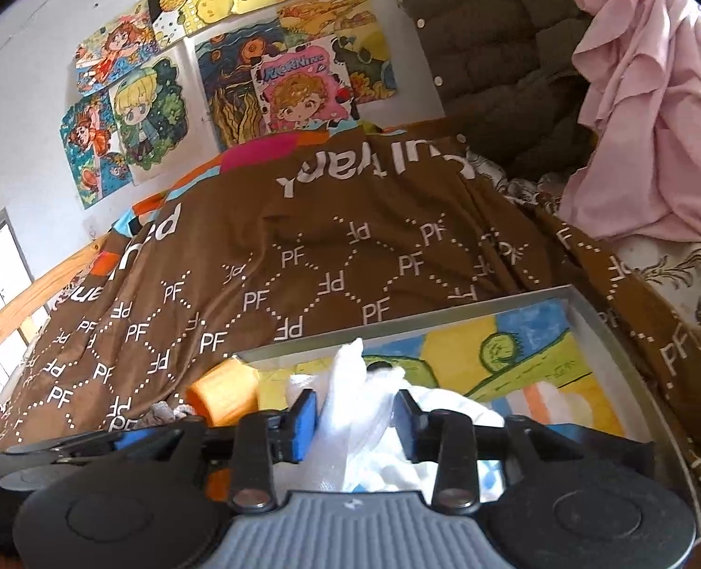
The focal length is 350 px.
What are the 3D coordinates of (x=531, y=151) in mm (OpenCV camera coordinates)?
(301, -231, 499)

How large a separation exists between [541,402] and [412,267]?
230mm

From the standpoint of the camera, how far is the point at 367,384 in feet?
0.452

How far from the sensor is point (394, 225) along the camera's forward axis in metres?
0.419

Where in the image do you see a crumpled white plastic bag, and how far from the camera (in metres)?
[350, 409], 0.126 metres

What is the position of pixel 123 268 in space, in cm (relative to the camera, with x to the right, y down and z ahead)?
(-41.1, -3.7, 53.3)

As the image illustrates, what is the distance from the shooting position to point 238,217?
0.498 meters

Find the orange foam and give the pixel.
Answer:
[223, 393]

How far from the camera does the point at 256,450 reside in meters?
0.069

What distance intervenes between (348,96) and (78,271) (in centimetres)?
84.5

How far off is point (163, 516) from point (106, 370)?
43.6 cm

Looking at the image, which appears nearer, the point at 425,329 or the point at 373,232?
the point at 425,329

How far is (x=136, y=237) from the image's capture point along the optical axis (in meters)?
0.582

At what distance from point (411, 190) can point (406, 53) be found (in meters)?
0.650

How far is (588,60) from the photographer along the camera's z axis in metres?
0.298

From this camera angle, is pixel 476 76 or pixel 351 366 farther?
pixel 476 76

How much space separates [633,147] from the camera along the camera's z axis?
0.238 metres

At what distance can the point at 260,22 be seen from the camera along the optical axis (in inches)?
29.59

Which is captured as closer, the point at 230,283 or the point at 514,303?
the point at 514,303
